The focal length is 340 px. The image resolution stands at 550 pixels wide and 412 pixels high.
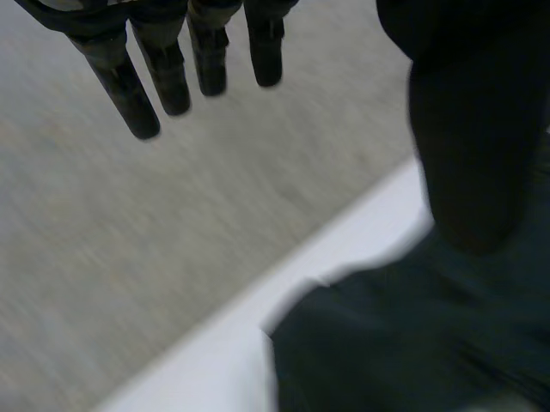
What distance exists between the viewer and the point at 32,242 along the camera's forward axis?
52.0cm

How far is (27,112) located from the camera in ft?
1.686

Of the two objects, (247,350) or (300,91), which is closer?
(247,350)

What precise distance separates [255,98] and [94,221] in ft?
1.175

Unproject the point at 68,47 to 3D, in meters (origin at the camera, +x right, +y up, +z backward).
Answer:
(-0.330, 0.257, -0.531)

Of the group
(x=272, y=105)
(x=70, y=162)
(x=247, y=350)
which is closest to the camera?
(x=247, y=350)

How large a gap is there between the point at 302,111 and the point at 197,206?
0.281 metres

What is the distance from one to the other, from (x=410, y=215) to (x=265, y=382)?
32.5 cm

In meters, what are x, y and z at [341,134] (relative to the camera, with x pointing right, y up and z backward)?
(0.138, 0.157, -0.709)

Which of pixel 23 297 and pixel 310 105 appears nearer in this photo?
pixel 23 297

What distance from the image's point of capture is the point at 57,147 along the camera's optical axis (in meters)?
0.529

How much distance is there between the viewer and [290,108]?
2.187 ft

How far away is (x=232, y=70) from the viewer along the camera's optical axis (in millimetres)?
624

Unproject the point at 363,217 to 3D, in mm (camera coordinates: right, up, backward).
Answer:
(163, -16, -632)

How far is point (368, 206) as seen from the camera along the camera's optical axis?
2.190 feet

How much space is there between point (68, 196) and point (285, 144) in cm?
39.0

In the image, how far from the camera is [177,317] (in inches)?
23.64

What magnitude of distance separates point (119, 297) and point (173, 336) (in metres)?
0.118

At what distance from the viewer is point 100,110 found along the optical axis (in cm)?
54.9

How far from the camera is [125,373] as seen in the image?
57.3 centimetres

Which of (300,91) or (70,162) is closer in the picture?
(70,162)

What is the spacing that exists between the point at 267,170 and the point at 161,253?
247mm

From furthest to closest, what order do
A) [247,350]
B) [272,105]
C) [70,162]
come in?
[272,105], [70,162], [247,350]
